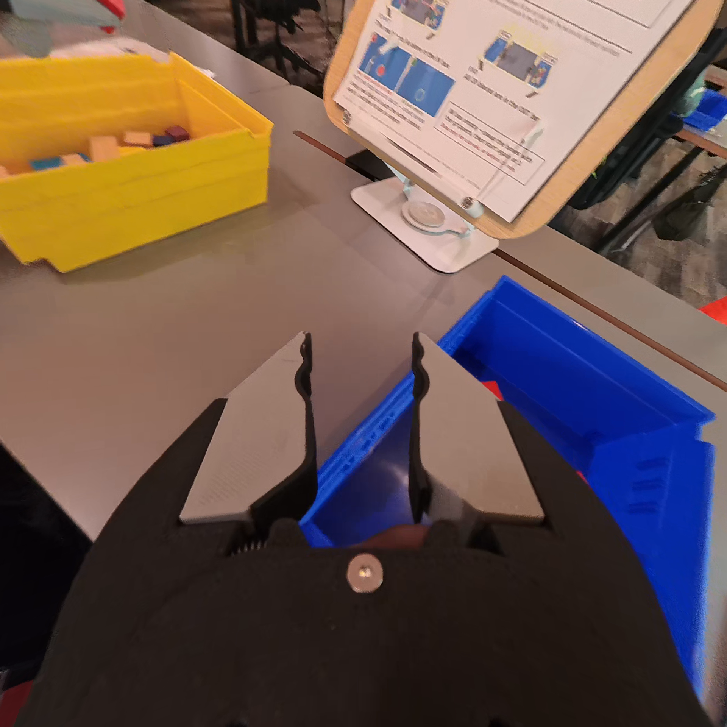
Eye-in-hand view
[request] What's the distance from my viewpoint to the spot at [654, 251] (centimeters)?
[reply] Approximately 227 centimeters.
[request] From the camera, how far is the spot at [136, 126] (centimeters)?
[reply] Approximately 43 centimeters.
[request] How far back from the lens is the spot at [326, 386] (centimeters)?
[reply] Approximately 32 centimeters.
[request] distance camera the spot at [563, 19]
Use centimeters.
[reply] Approximately 28 centimeters.
